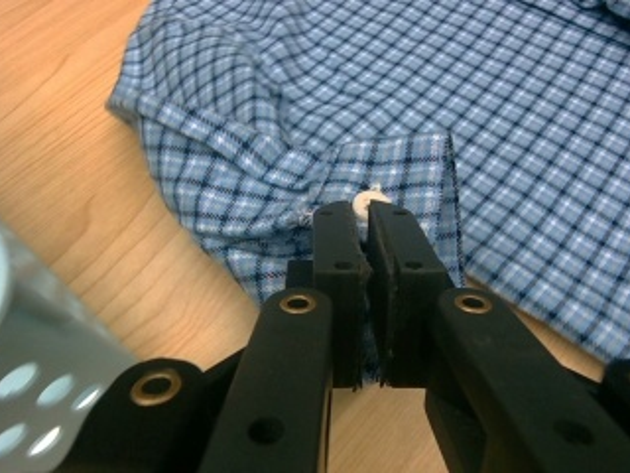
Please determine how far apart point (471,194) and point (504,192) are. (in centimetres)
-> 1.4 centimetres
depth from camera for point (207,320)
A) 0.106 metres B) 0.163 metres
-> B)
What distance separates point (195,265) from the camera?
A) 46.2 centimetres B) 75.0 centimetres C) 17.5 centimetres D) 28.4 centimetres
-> C)
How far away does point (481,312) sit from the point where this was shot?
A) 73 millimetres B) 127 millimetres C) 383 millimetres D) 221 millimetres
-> A)
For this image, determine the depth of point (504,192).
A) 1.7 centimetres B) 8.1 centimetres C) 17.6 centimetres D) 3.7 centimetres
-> C)
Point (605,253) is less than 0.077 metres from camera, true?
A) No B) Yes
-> A)
